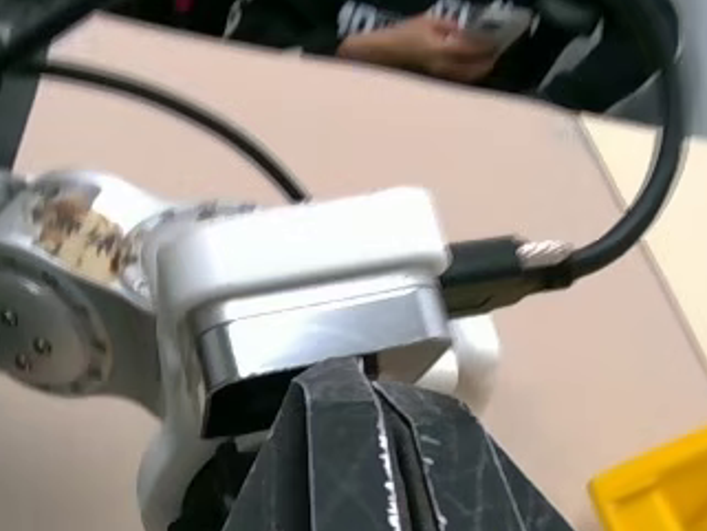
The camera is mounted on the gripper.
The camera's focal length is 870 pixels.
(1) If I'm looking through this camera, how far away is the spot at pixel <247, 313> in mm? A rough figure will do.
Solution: 136 millimetres
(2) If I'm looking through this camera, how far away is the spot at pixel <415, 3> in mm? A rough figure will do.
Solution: 1187 millimetres
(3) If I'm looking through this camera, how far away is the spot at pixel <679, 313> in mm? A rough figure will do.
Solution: 521 millimetres
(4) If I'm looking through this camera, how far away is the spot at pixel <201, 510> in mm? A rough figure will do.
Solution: 173 millimetres
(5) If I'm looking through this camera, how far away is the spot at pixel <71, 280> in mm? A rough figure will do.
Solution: 230 millimetres
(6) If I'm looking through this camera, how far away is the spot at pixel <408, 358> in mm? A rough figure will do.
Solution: 142 millimetres
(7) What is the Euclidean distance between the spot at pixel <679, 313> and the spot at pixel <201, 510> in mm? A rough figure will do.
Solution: 413 millimetres
